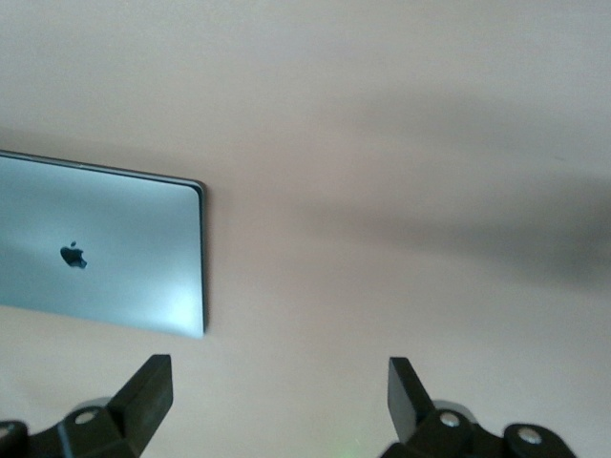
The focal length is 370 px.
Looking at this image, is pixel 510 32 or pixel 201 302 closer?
pixel 510 32

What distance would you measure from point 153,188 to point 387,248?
0.250m

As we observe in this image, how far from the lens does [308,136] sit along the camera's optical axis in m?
0.345

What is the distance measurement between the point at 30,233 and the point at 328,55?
38.1 cm

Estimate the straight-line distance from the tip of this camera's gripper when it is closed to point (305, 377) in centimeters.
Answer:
35.7

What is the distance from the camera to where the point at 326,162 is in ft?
1.162

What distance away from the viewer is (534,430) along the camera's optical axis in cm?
9.5

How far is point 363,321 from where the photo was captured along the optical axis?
0.440 meters

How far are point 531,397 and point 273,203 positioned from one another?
16.35 inches

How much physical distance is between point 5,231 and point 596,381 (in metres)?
0.724

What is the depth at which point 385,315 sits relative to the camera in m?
0.433

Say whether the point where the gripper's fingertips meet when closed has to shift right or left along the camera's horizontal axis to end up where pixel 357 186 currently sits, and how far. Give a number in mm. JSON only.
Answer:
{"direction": "right", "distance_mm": 59}

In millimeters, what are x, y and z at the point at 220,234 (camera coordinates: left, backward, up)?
(96, -403, -4)

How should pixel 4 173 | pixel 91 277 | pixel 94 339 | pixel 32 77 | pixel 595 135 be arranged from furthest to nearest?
pixel 94 339 → pixel 91 277 → pixel 4 173 → pixel 32 77 → pixel 595 135

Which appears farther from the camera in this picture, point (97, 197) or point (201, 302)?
point (201, 302)

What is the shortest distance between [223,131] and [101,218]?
0.563ft

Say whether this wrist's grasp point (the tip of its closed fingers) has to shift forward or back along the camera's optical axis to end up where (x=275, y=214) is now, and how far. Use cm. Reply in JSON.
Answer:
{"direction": "forward", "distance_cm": 22.2}

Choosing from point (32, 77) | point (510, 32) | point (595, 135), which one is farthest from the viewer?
point (32, 77)

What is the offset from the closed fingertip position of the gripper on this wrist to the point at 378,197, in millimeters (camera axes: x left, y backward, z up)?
(-81, -202, 92)

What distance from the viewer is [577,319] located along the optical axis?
41.0 cm

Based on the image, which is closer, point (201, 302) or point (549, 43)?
point (549, 43)

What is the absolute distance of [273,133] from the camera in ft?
1.136

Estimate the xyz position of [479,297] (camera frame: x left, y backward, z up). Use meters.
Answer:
(-0.191, -0.409, -0.074)

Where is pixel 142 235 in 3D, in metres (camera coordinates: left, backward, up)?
(0.181, -0.402, -0.005)

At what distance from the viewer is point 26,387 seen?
563mm

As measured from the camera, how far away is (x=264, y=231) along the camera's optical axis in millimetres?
396

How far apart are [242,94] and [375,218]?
0.175 meters
